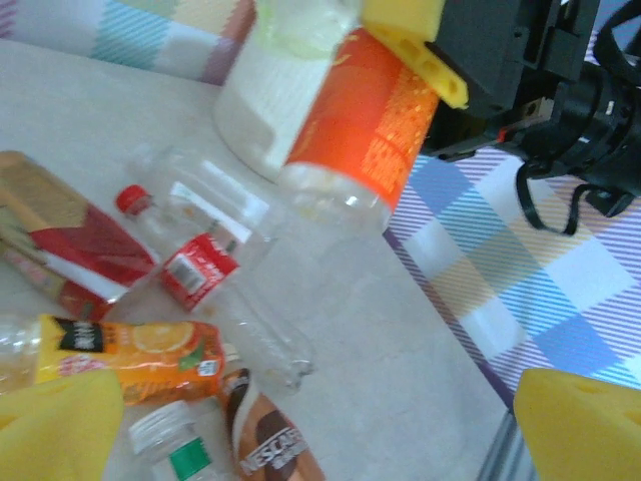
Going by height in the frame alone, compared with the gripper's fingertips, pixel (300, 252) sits higher.
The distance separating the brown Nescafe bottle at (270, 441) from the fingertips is 22.6 cm.
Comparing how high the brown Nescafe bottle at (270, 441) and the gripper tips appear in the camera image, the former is lower.
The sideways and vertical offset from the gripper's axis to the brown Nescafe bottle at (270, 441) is 3.3 cm to the left and 18.5 cm down.
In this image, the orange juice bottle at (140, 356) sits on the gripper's left.
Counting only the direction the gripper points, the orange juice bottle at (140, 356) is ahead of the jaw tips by 13.4 cm.
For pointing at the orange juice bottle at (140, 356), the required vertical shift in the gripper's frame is down.
